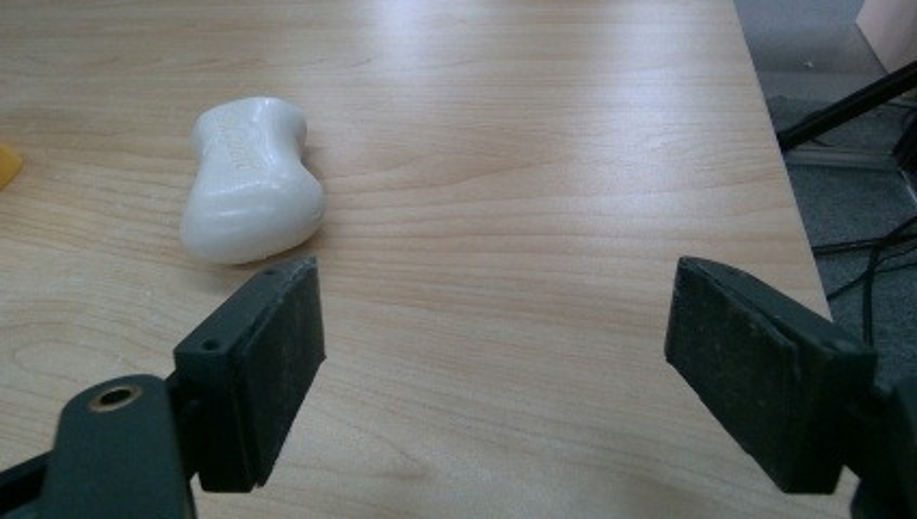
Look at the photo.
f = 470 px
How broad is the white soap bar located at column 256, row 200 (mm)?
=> 43 millimetres
